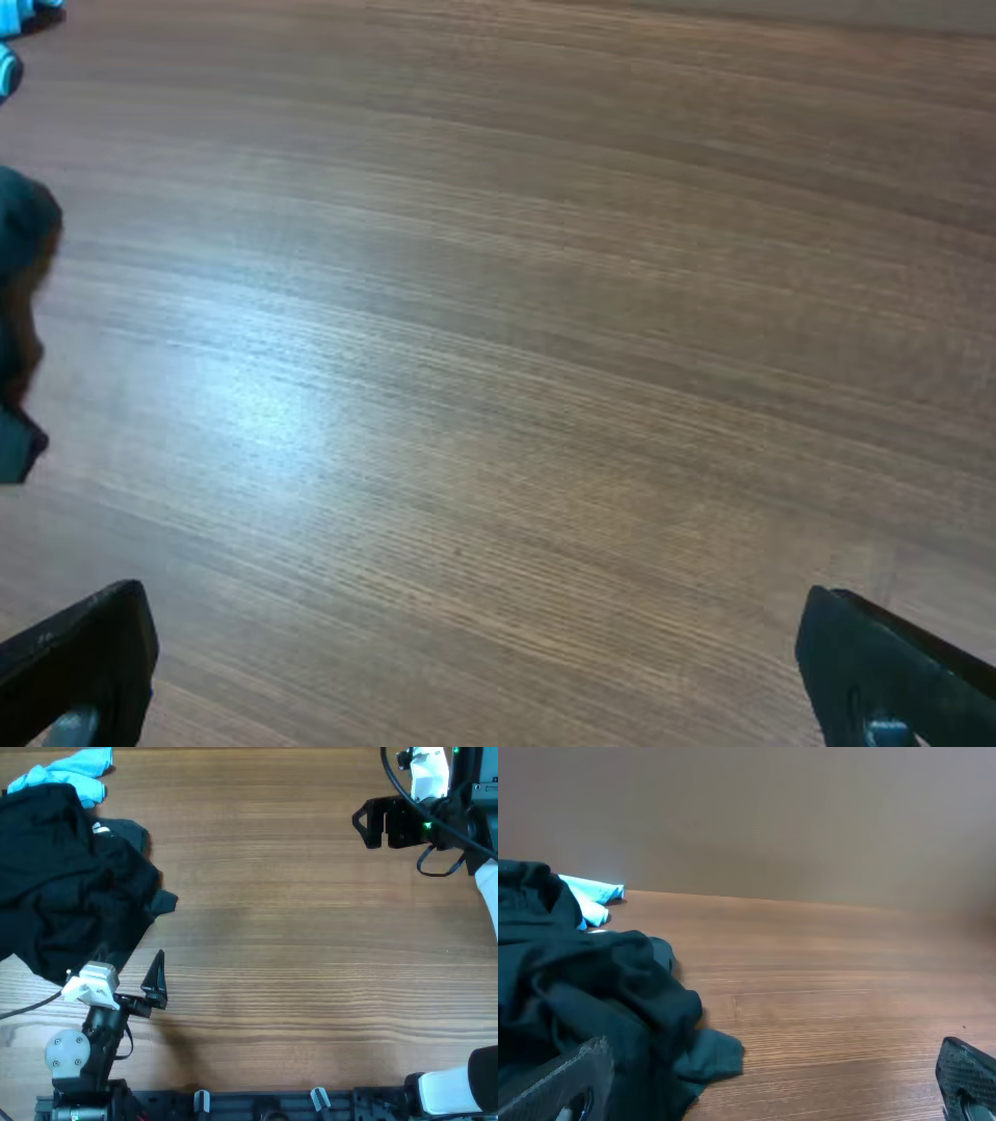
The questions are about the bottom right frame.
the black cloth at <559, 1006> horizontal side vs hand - Left
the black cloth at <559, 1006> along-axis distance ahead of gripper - 3.5 inches
